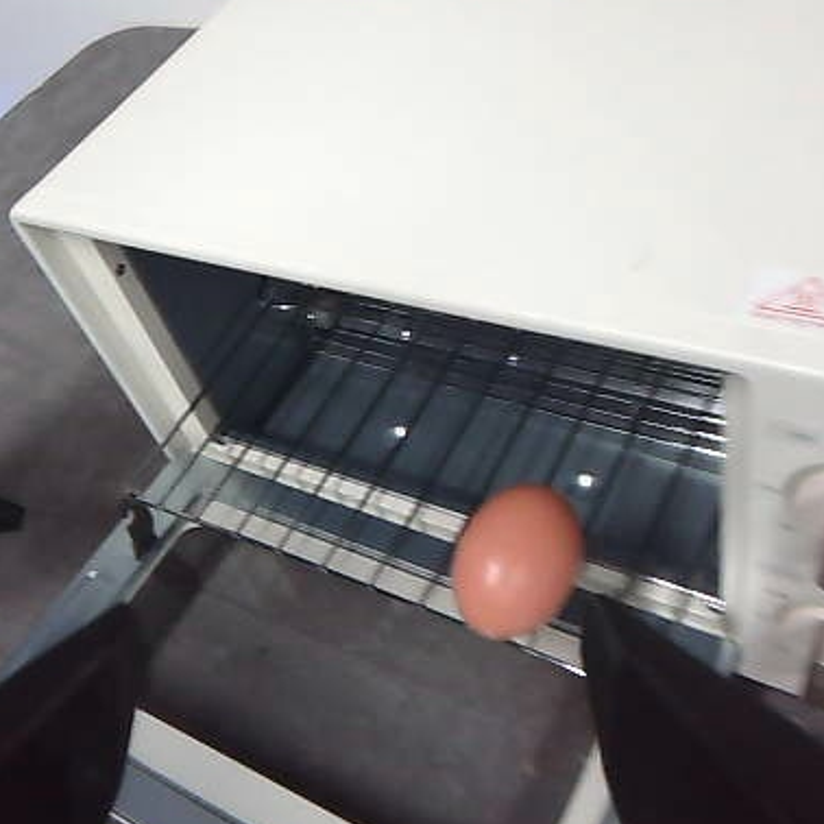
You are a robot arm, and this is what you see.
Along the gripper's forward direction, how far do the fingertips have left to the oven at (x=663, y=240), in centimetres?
Roughly 18.4 cm
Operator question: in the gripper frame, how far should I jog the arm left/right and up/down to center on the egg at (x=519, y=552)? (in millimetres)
Right by 59 mm, down by 114 mm
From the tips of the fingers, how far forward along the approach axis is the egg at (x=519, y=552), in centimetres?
Roughly 21.4 cm
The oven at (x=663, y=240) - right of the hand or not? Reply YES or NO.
YES
